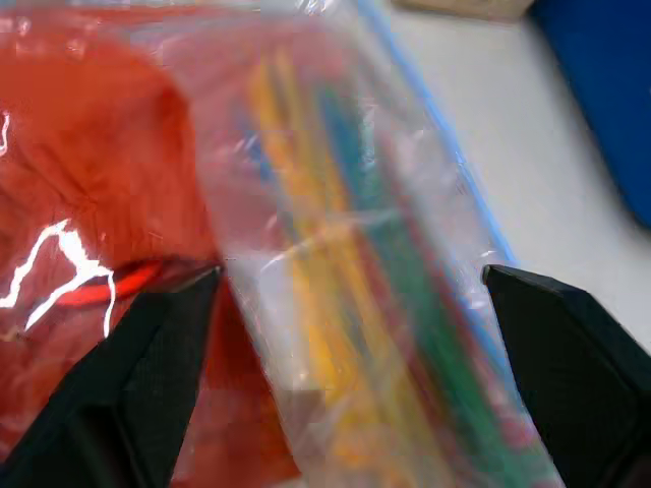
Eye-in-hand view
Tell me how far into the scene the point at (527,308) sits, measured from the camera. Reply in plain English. Depth: 8.5 cm.
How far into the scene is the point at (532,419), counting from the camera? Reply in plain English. The camera is 8.1 cm from the point at (532,419).
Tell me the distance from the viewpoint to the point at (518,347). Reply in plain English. It's about 9.0 cm away.
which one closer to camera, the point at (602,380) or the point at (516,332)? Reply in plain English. The point at (602,380), it seems.
